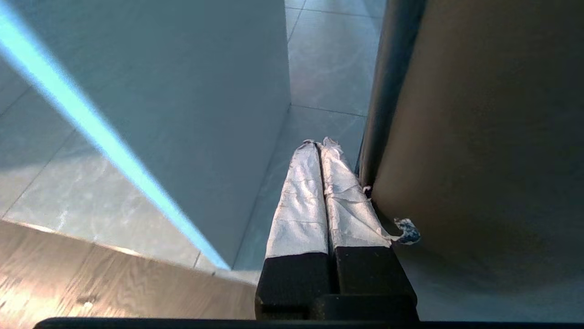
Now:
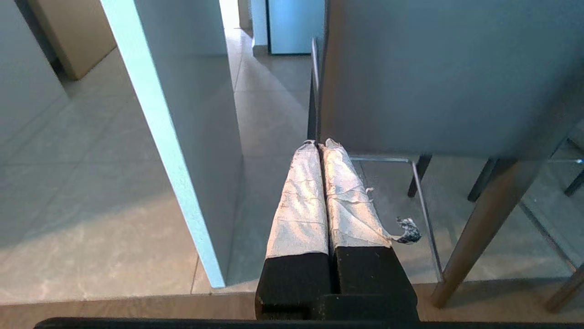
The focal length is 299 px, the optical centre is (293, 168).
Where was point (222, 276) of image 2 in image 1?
[225, 261]
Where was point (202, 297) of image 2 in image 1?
[204, 275]
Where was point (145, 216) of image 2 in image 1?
hidden
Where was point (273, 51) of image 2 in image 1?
out of view
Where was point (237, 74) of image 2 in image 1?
out of view
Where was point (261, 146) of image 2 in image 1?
[316, 93]
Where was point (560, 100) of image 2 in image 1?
out of view
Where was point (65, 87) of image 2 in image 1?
out of view
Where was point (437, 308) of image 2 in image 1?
out of view
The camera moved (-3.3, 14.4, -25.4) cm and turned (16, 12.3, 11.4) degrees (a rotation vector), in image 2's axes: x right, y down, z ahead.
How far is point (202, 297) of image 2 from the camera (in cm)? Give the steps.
Match in image 1: (204, 275)
Lens distortion: small
Without the rotation = (204, 275) rotated by (-16, -12.3, -11.4) degrees = (145, 429)
Shift in y = 429 - 297 = 132 px
Pixels from centre = 429 - 168 = 261 px
Depth = (focal length · move down - pixels from centre · move ahead) / shift = (299 · 14.4 - 261 · (-25.4)) / 132 = (4305.6 - (-6629.4)) / 132 = 10935 / 132 = 82.8 cm
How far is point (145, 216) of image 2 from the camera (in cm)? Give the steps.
Match in image 1: hidden, so can't triangulate
Depth ≈ 104.8 cm
